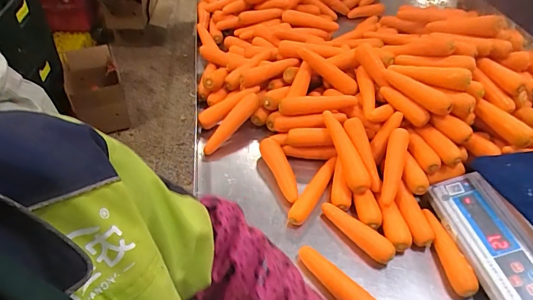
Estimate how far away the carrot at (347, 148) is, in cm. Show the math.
Endpoints: (329, 111), (359, 193)
Actual size: about 18.2 cm
Size in the image = sqrt((359 - 329)^2 + (193 - 111)^2) = 87 px
Focal length: about 380 px
Distance = focal length * actual size / size in the image = 380 * 18.2 / 87 = 79.5 cm
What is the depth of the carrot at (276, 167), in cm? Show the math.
Endpoints: (264, 139), (297, 198)
Actual size: about 14.6 cm
Size in the image = sqrt((297 - 264)^2 + (198 - 139)^2) = 68 px
Distance = focal length * actual size / size in the image = 380 * 14.6 / 68 = 81.6 cm
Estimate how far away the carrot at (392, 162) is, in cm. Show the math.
Endpoints: (401, 127), (385, 205)
Actual size: about 15.8 cm
Size in the image = sqrt((401 - 385)^2 + (205 - 127)^2) = 80 px
Distance = focal length * actual size / size in the image = 380 * 15.8 / 80 = 75.0 cm
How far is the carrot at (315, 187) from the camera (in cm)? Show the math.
Endpoints: (335, 157), (291, 224)
Actual size: about 16.3 cm
Size in the image = sqrt((335 - 291)^2 + (224 - 157)^2) = 80 px
Distance = focal length * actual size / size in the image = 380 * 16.3 / 80 = 77.4 cm
